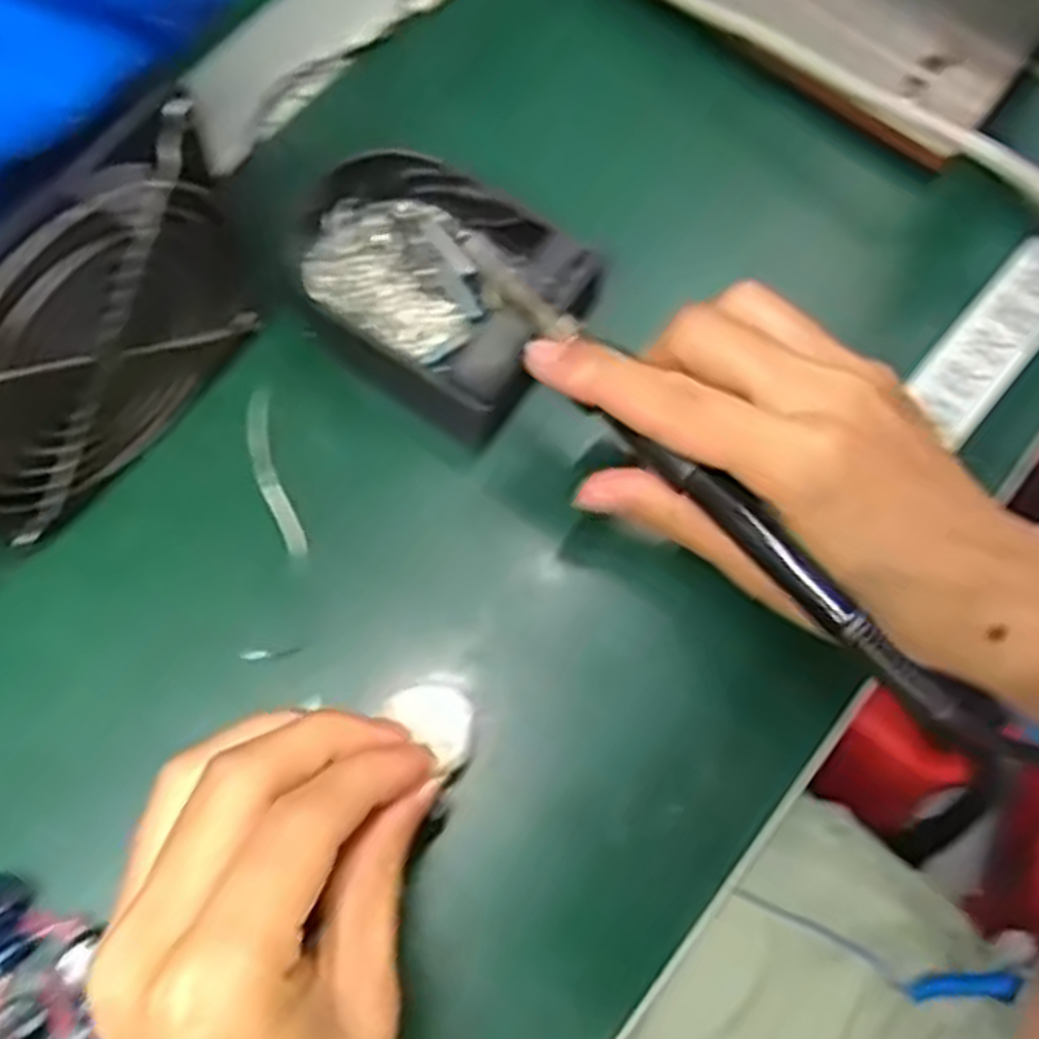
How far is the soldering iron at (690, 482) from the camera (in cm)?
30.8
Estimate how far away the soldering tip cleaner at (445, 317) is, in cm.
36.3
